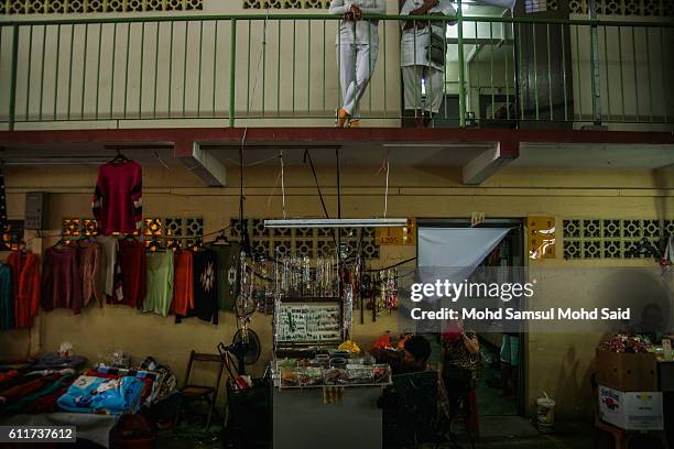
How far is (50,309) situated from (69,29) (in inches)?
164

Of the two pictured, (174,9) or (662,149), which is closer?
(662,149)

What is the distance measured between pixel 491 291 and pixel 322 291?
129 inches

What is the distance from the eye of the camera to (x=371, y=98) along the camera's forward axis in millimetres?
7402

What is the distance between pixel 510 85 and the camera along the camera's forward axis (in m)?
8.42

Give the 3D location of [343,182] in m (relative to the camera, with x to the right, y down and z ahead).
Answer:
(0.09, -0.61, 7.29)

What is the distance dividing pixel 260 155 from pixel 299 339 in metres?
2.44

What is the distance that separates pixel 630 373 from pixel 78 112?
8.20 meters

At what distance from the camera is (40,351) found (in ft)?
23.7

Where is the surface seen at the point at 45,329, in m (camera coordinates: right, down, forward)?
(-4.19, 1.51, 7.25)

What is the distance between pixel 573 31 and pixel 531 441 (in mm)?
5825

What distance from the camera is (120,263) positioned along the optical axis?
7035 mm

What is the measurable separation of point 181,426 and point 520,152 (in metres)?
5.65

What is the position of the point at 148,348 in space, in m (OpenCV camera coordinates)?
(-2.69, 1.76, 7.18)

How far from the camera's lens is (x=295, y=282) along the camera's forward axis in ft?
21.0

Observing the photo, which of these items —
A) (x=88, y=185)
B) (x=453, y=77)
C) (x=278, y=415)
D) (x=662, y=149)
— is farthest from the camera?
(x=453, y=77)

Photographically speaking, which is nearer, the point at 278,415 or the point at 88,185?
the point at 278,415

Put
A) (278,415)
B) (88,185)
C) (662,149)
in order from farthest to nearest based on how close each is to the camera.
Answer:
(88,185)
(662,149)
(278,415)

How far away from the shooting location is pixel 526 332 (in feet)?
23.8

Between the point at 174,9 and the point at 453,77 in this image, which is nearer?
the point at 174,9

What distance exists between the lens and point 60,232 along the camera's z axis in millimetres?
7281

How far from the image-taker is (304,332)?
626 centimetres

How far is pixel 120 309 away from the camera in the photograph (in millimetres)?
7219
